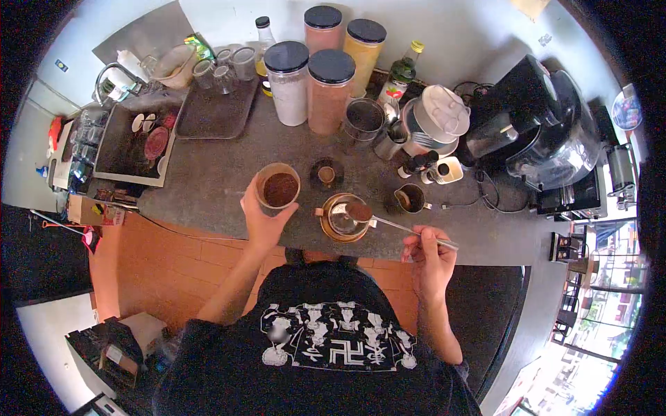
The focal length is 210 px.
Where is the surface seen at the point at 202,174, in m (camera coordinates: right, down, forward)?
(-0.365, -0.107, 0.539)

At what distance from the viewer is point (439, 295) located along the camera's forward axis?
293 millimetres

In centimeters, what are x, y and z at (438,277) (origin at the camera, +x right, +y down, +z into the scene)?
(16.8, 10.1, 28.2)

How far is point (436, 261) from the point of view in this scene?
28.1 centimetres

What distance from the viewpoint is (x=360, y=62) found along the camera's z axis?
1.347 ft

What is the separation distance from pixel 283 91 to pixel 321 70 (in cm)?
10.2

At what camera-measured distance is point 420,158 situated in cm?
49.3

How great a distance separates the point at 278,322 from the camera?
240 millimetres

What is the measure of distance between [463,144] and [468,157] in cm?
4.7

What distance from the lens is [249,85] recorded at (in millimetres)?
545

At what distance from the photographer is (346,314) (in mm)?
298

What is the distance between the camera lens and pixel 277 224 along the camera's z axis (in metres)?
0.43

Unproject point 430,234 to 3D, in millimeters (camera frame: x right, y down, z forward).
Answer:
(156, 35, 297)

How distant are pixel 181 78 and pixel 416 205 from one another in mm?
890

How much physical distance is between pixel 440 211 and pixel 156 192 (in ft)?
2.93

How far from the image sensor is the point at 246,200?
41.6 cm
